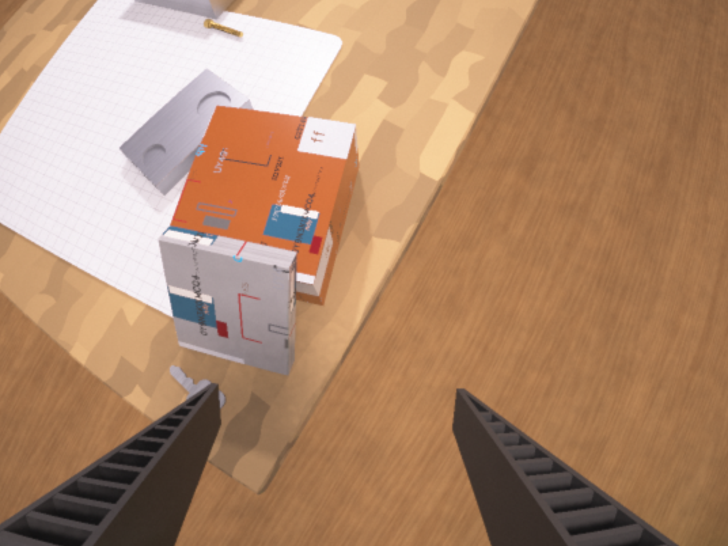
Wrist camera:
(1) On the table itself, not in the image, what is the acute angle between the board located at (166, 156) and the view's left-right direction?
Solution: 48°
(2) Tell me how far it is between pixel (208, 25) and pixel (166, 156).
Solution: 15.3 cm
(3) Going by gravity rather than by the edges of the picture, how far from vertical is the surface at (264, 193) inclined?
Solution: 90°
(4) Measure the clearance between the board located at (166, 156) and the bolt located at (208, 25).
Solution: 5.0 cm
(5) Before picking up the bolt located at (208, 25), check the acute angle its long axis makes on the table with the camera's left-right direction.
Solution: 30°
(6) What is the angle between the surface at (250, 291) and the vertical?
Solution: 35°
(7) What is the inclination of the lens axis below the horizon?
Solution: 74°
